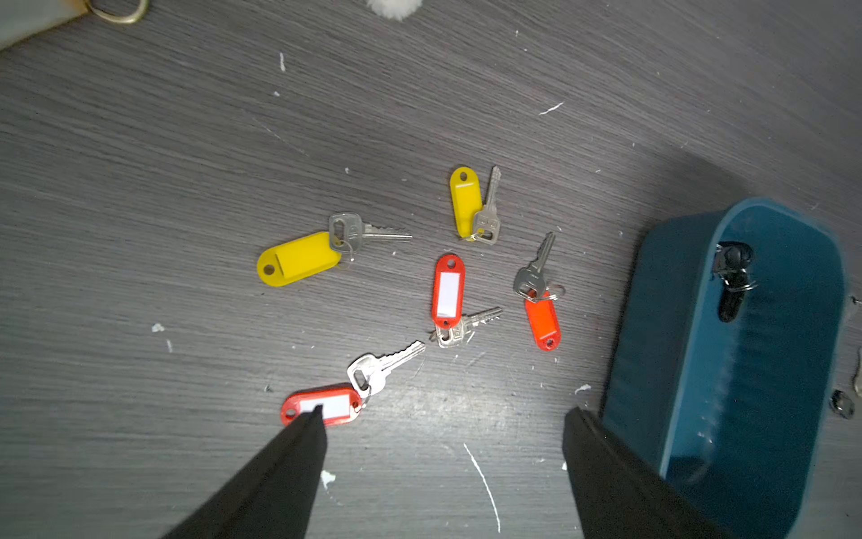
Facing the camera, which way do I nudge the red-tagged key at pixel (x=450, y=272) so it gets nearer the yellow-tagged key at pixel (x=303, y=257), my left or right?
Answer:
right
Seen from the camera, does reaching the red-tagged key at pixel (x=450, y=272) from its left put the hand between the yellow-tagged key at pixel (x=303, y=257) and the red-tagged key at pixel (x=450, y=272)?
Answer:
yes
